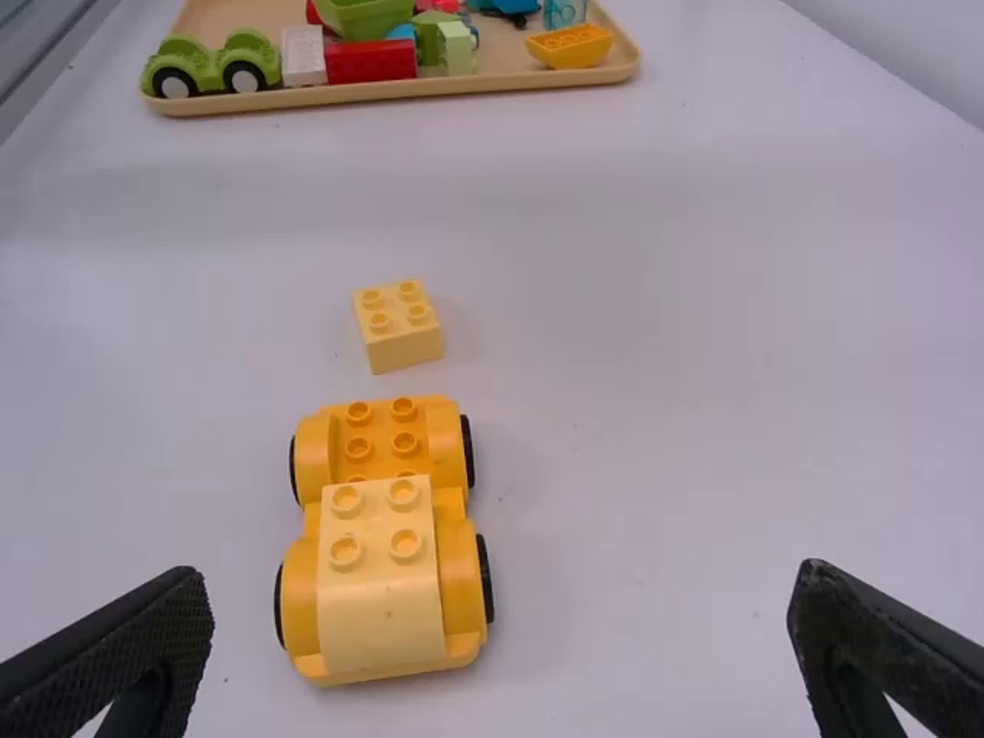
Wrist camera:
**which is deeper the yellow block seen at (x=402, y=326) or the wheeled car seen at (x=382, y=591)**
the yellow block

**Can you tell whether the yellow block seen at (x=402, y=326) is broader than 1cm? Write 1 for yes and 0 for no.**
1

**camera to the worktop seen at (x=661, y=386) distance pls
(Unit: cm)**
about 25.6cm

